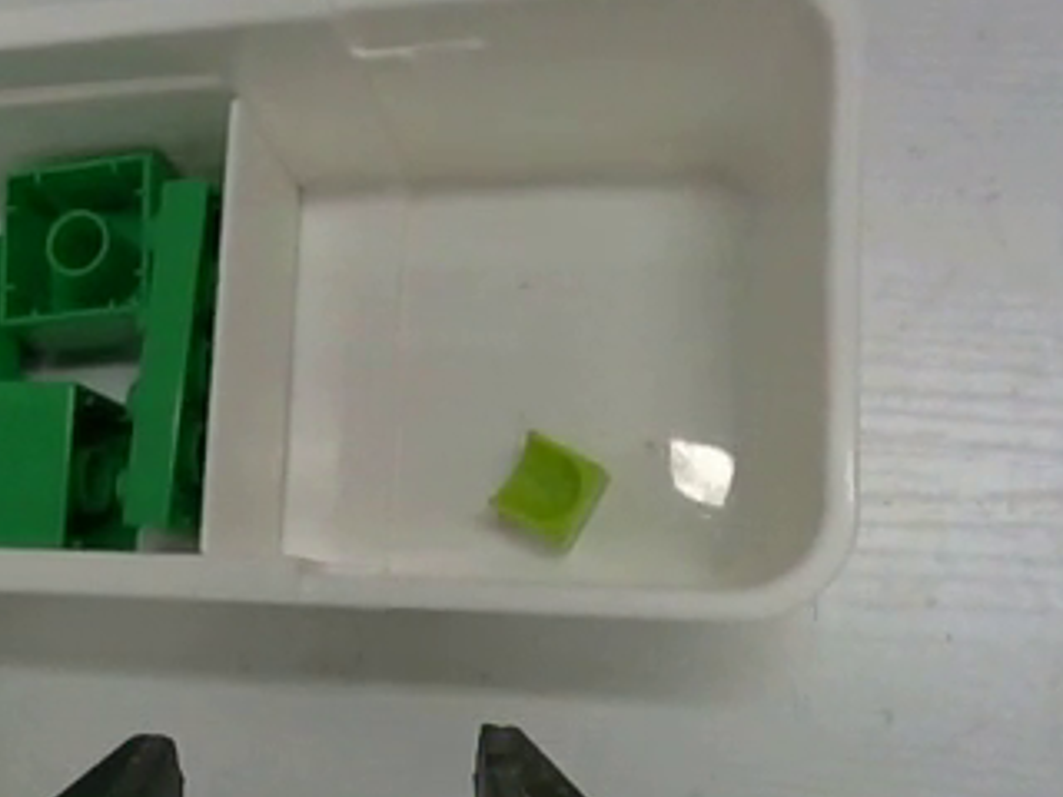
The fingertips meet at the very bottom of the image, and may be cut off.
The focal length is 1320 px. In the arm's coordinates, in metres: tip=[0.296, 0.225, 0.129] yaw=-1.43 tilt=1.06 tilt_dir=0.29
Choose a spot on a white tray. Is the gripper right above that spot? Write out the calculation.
White tray: at (765, 566)
Spot straight below the gripper: (491, 777)
Gap right in the image ≈ 0.051 m
Gap up in the image ≈ 0.029 m
Image right, in the arm's axes = (cos(yaw), sin(yaw)) = (cos(-1.43), sin(-1.43)) = (0.140, -0.990)
Image up, in the arm's axes = (-sin(yaw), cos(yaw)) = (0.990, 0.140)
Move = gap right × image right + gap up × image up = 0.051 × (0.140, -0.990) + 0.029 × (0.990, 0.140) = (0.036, -0.046) m
Target = tip + move = (0.296, 0.225) + (0.036, -0.046) = (0.332, 0.179) m
Distance to move = √(0.036² + (-0.046)²) = 0.058 m
Lined up (within 0.02 m)? 0.058 ≥ 0.02, so no
